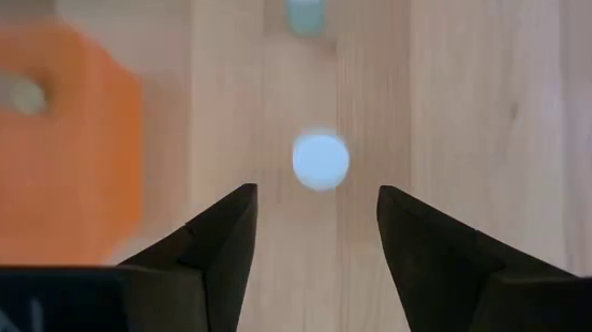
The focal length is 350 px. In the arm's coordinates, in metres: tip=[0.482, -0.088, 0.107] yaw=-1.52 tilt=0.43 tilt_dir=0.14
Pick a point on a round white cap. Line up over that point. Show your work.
Round white cap: pixel (325, 172)
Where the gripper would land: (311, 186)
Offset right in the picture ≈ 0.005 m
Offset up in the picture ≈ 0.009 m
Picture right, in the arm's axes = (cos(yaw), sin(yaw)) = (cos(-1.52), sin(-1.52)) = (0.051, -0.999)
Picture up, in the arm's axes = (-sin(yaw), cos(yaw)) = (0.999, 0.051)
Move = offset right · picture right + offset up · picture up = 0.005 · (0.051, -0.999) + 0.009 · (0.999, 0.051) = (0.009, -0.005) m
Target = tip + move = (0.482, -0.088) + (0.009, -0.005) = (0.491, -0.093) m
Distance to move = √(0.009² + (-0.005)²) = 0.010 m
Lined up before moving (within 0.02 m)? 0.010 < 0.02, so yes
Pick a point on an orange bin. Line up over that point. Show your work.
Orange bin: pixel (54, 161)
Where the gripper would land: (311, 186)
Offset right in the picture ≈ -0.167 m
Offset up in the picture ≈ 0.016 m
Picture right, in the arm's axes = (cos(yaw), sin(yaw)) = (cos(-1.52), sin(-1.52)) = (0.051, -0.999)
Picture up, in the arm's axes = (-sin(yaw), cos(yaw)) = (0.999, 0.051)
Move = offset right · picture right + offset up · picture up = -0.167 · (0.051, -0.999) + 0.016 · (0.999, 0.051) = (0.007, 0.168) m
Target = tip + move = (0.482, -0.088) + (0.007, 0.168) = (0.489, 0.080) m
Distance to move = √(0.007² + 0.168²) = 0.168 m
Lined up before moving (within 0.02 m)? 0.168 ≥ 0.02, so no
